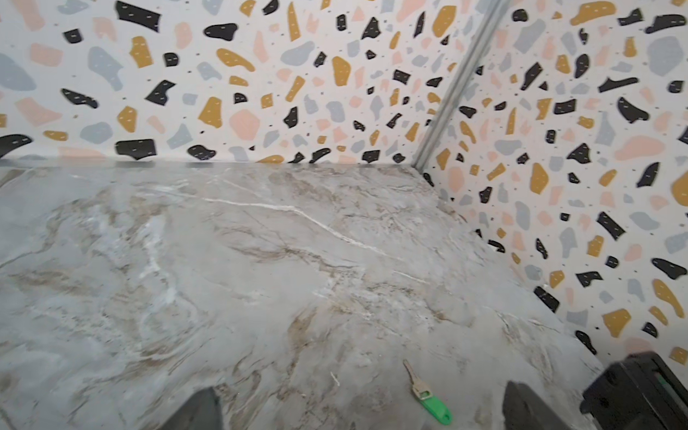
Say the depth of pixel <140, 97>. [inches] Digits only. 21.9
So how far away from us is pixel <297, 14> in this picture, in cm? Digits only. 59.3
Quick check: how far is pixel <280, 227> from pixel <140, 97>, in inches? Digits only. 10.8
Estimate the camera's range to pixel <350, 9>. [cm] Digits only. 63.1
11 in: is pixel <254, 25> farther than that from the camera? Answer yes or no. Yes.
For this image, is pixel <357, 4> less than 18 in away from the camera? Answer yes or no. No.
